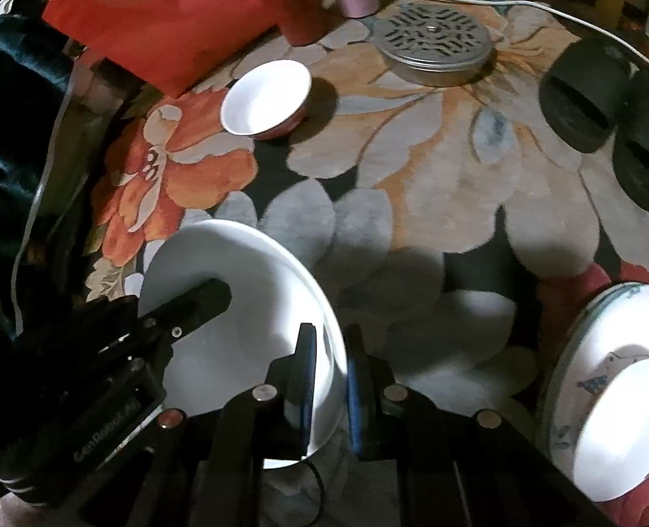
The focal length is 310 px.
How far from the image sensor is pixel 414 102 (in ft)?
0.936

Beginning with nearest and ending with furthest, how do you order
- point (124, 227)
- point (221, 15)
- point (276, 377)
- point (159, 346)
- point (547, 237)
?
point (276, 377), point (159, 346), point (547, 237), point (221, 15), point (124, 227)

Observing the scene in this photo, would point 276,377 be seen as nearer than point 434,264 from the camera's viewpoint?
Yes

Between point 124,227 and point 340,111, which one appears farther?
point 124,227

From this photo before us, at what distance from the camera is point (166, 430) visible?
0.208ft

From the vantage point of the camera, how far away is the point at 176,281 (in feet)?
0.461

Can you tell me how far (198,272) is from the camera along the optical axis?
5.64 inches

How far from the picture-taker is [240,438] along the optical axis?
6.2 centimetres

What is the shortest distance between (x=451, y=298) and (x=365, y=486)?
195 millimetres

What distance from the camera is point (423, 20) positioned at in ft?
0.864

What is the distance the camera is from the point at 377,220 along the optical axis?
276mm

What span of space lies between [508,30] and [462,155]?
0.239 meters

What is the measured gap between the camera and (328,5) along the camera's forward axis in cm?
36.3

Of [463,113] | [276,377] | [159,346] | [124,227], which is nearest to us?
[276,377]

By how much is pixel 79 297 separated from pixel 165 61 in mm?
433

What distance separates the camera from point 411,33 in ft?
0.864

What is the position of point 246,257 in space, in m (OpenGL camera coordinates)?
(-0.036, 0.003, -0.138)

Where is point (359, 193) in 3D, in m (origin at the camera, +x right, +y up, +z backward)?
(0.034, 0.068, -0.287)

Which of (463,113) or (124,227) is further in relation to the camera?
(124,227)

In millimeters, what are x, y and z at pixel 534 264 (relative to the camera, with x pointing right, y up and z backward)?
(186, -1, -222)

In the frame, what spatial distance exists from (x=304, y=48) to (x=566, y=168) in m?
0.368

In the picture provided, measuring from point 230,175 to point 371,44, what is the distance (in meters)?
0.253

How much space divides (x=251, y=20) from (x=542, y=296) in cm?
49.8
